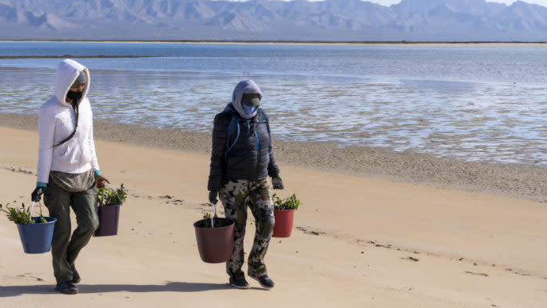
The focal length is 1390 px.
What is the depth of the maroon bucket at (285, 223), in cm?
1206.2
